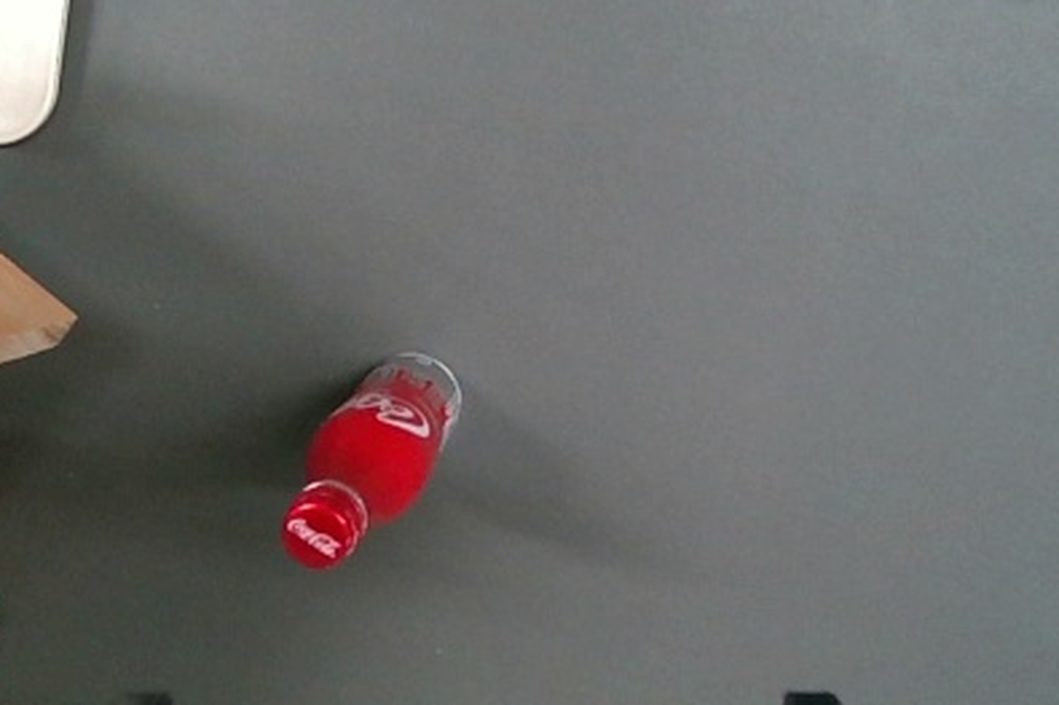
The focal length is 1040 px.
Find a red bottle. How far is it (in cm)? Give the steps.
Position in the image: (374, 451)
Endpoints: (326, 421), (412, 501)
Span in the image = sqrt((412 - 326)^2 + (501 - 421)^2) = 117 px
Real span: about 5.1 cm
Distance from the camera = focal length * real span / span in the image = 1040 * 5.1 / 117 = 45.3 cm
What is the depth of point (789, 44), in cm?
51.0
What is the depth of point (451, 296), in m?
0.549
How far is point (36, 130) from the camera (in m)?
0.536
